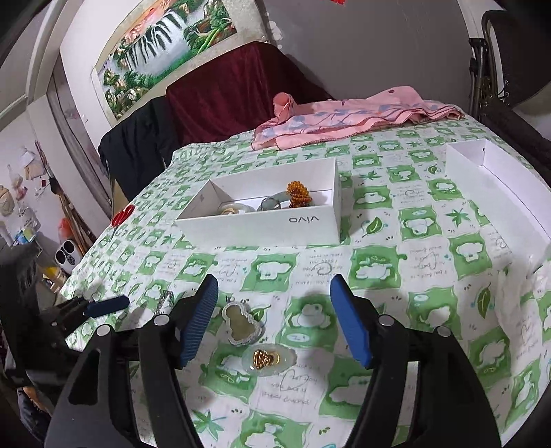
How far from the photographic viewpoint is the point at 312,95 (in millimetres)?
650

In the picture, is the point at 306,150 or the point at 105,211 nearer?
the point at 306,150

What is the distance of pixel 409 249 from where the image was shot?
154mm

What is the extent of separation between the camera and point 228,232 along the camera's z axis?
22.1cm

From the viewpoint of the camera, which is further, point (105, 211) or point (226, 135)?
point (105, 211)

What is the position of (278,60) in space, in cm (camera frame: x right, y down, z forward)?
(1.5, -53.4, 53.1)

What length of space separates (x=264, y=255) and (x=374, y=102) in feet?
2.070

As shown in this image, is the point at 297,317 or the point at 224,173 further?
the point at 224,173

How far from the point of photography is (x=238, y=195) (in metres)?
0.305

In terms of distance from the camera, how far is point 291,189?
23.8 centimetres

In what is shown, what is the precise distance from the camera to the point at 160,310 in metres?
0.192

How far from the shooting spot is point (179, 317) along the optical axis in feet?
0.242

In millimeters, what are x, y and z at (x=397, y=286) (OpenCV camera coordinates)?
(93, 46, 135)

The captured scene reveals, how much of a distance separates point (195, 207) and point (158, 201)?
0.246m

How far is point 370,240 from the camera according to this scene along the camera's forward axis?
0.581 feet

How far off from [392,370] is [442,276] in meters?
0.119

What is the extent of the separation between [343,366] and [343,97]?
2.642 ft

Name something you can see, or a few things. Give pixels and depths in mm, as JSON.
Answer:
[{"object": "silver-rimmed gourd-shaped pendant", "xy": [241, 324], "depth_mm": 155}, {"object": "white cardboard box", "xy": [276, 210], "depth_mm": 184}]
